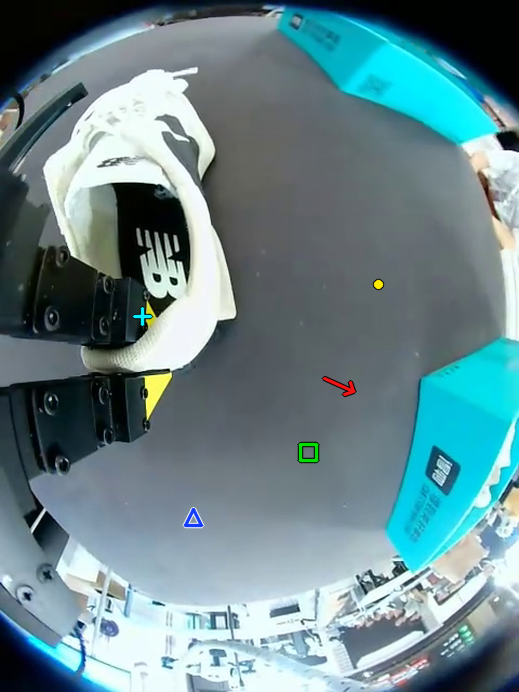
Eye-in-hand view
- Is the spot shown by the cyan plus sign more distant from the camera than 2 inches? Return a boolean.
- True
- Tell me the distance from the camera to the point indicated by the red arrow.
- ~8.5 inches
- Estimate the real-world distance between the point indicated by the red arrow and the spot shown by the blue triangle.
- ~9.9 inches
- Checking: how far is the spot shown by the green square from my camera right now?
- ~9.0 inches
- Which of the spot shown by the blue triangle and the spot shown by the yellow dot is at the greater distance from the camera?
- The spot shown by the blue triangle
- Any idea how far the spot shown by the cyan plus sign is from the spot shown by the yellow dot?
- ~8.1 inches
